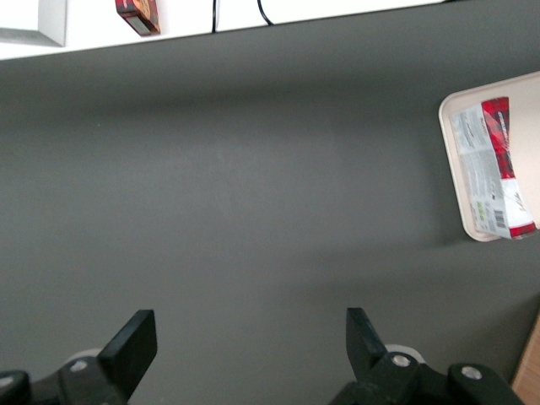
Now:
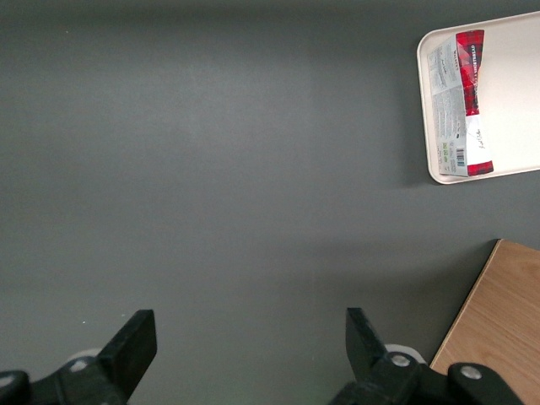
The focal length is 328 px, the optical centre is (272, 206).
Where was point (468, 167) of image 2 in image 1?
[510, 230]
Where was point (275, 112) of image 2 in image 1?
[303, 183]
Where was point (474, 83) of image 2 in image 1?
[506, 149]
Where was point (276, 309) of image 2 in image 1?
[320, 381]
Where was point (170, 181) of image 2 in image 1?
[204, 259]
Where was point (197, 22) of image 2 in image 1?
[221, 104]
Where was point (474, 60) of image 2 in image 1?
[503, 126]
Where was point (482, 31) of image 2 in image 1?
[507, 98]
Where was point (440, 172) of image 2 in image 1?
[476, 229]
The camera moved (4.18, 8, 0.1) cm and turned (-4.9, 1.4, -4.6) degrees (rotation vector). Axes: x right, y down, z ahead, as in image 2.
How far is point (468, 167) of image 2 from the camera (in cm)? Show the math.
In image 1: (510, 230)
Lens distortion: small
With the camera's turn undone = (510, 230) rotated by (4.9, -1.4, 4.6) degrees = (495, 220)
Parallax in y = 220 - 167 = 53 px
Pixels from centre = 220 - 206 = 14 px
Depth = (focal length * move down - pixels from centre * move ahead) / parallax = (328 * 8 - 14 * 0.1) / 53 = (2624 - 1.4) / 53 = 2622.6 / 53 = 49.5 cm
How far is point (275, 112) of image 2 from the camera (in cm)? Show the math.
In image 1: (303, 183)
Lens distortion: small
With the camera's turn undone = (303, 183) rotated by (4.9, -1.4, 4.6) degrees = (298, 157)
Parallax in y = 157 - 112 = 45 px
Pixels from centre = 157 - 206 = -49 px
Depth = (focal length * move down - pixels from centre * move ahead) / parallax = (328 * 8 - (-49) * 0.1) / 45 = (2624 - (-4.9)) / 45 = 2628.9 / 45 = 58.4 cm
